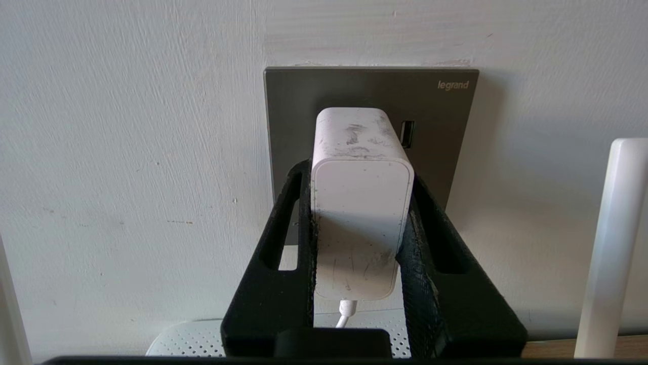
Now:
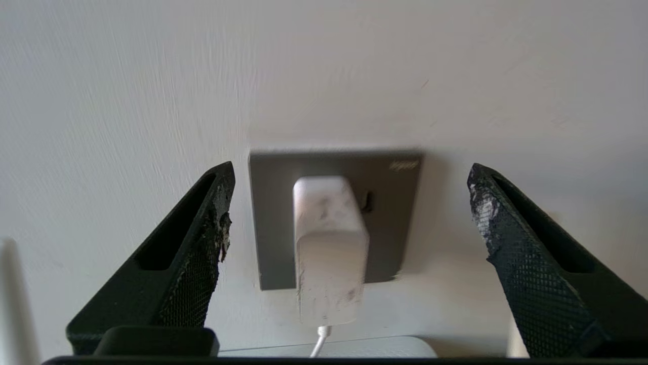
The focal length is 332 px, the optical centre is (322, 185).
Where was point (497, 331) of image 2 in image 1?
[549, 305]
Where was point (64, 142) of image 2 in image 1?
[43, 49]
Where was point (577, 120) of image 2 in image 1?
out of view
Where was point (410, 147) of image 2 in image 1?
[461, 63]
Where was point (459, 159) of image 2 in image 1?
[520, 82]
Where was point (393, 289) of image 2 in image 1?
hidden
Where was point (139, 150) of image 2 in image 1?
[134, 62]
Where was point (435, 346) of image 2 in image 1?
hidden
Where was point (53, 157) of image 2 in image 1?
[32, 69]
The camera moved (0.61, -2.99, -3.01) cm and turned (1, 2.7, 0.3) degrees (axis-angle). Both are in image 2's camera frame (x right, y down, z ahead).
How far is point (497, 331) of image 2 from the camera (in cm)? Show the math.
In image 1: (549, 305)
Lens distortion: small
With the camera's turn undone = (549, 305) rotated by (-1, -2.7, -0.3) degrees = (529, 307)
Shift in x = 529 - 497 = 32 px
Pixels from centre = 529 - 322 = 207 px
Depth = (focal length × move right - pixels from centre × move ahead) / shift = (332 × 0.61 - 207 × (-3.01)) / 32 = (202.52 - (-623.07)) / 32 = 825.59 / 32 = 25.8 cm
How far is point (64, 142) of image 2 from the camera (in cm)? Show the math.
In image 1: (43, 49)
Lens distortion: small
With the camera's turn undone = (43, 49) rotated by (-1, -2.7, -0.3) degrees = (17, 52)
Shift in y = 52 - 142 = -90 px
Pixels from centre = 52 - 185 = -133 px
Depth = (focal length × move down - pixels from centre × move ahead) / shift = (332 × (-2.99) - (-133) × (-3.01)) / (-90) = (-992.68 - 400.33) / (-90) = -1393.01 / (-90) = 15.5 cm
